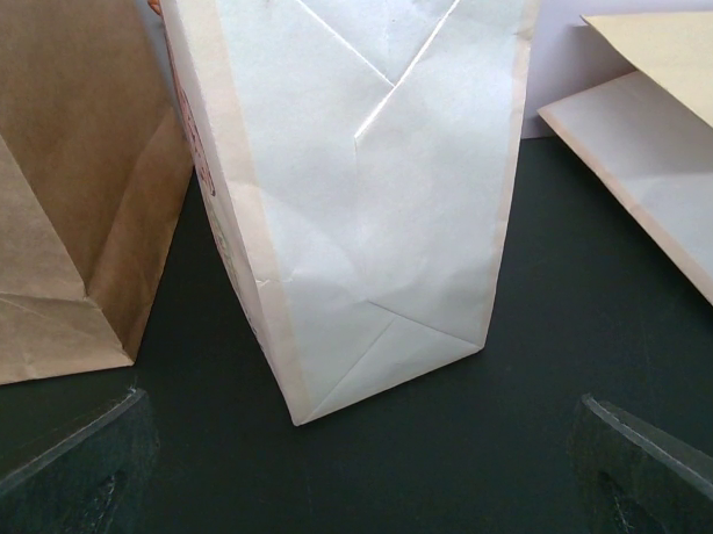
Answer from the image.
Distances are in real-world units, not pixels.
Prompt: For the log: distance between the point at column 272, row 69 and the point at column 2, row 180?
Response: ~5.5 inches

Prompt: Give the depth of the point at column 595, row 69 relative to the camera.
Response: ~16.8 inches

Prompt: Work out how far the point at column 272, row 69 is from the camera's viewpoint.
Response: ~4.9 inches

